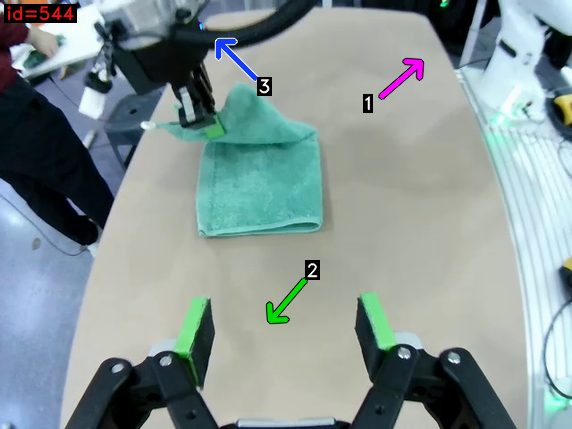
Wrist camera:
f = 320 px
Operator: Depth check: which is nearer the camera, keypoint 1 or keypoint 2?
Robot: keypoint 2
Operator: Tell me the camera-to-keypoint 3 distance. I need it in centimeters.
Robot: about 23.1 cm
